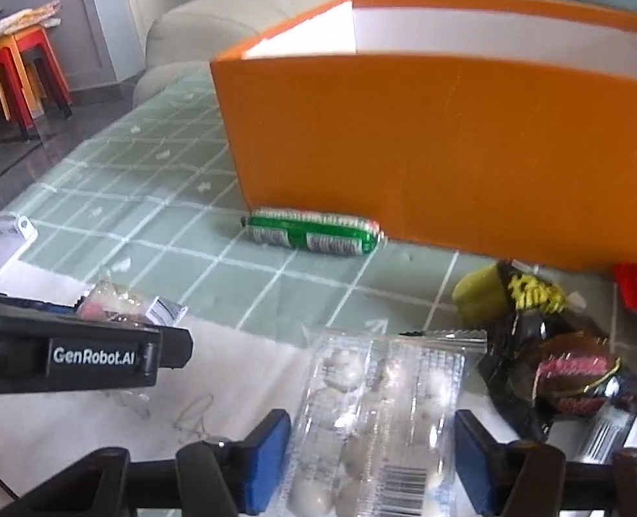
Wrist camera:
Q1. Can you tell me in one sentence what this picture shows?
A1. Robotic gripper jaws hold a clear plastic packet of round white items over a cloth-covered surface, with an open box and other small packaged items nearby.

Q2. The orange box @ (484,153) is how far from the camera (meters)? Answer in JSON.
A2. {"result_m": 0.229}

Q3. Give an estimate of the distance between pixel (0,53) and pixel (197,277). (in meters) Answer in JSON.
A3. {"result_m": 2.381}

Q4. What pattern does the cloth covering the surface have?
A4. It has a grid of white lines on a pale green background.

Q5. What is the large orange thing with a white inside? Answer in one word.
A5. Box

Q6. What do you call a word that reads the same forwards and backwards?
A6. A palindrome

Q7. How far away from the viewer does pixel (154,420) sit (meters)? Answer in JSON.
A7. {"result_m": 0.219}

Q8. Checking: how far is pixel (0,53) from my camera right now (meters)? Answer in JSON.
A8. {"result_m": 1.846}

